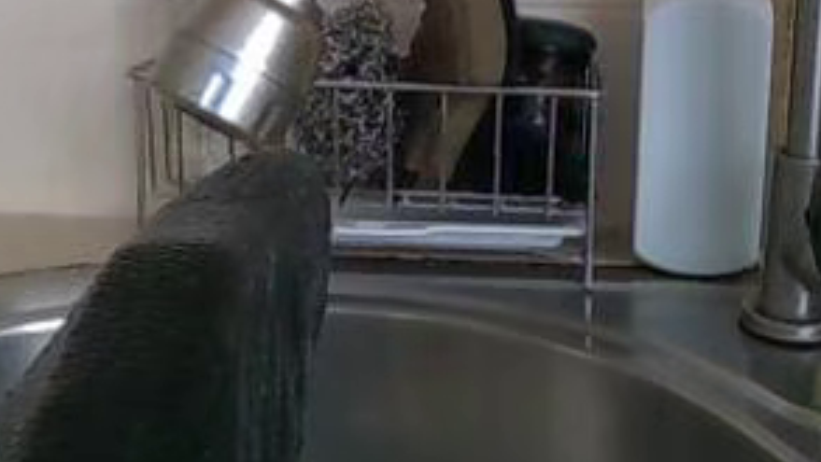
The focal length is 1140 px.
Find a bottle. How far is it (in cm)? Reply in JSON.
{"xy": [707, 12], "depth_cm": 47.6}
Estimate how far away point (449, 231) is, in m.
0.484
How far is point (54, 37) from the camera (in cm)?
55.3
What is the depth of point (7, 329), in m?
0.440
